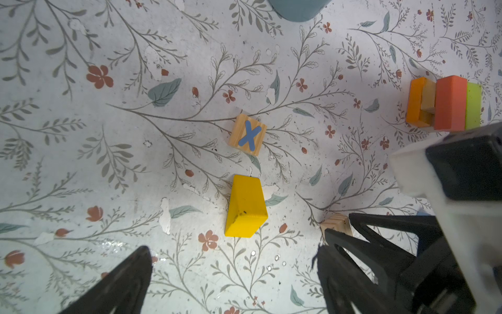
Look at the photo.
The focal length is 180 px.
How far from the camera would you say the red block at pixel (445,115) is?
Close to 0.215 metres.
Give the along-axis distance from the fingertip plane to the yellow block at pixel (246,216).
That'd be 0.054 metres.
fingertips—the teal cup distance?
Approximately 0.212 metres.
up/down in my cam frame to face the red block at pixel (445,115)
Up from the camera's view.
